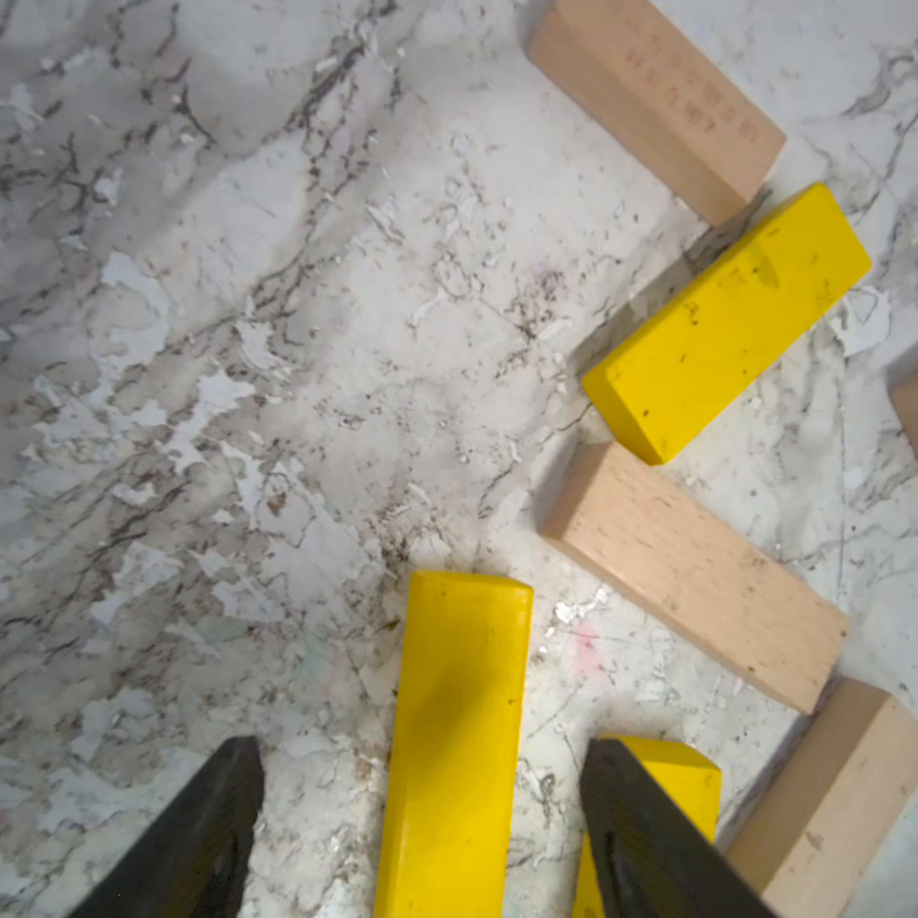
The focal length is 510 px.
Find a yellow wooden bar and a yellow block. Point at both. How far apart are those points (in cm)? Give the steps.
Yellow wooden bar: pixel (678, 766), depth ≈ 13.5 cm
Yellow block: pixel (667, 380), depth ≈ 13.8 cm
Gap in the image plane ≈ 9.6 cm
Depth gap = 13.8 - 13.5 = 0.3 cm
Straight-line distance = √(gap in the image plane² + depth gap²) = √(9.6² + 0.3²) = 9.6 cm
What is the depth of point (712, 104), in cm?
14.1
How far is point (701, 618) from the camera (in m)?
0.14
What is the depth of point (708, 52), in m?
0.16
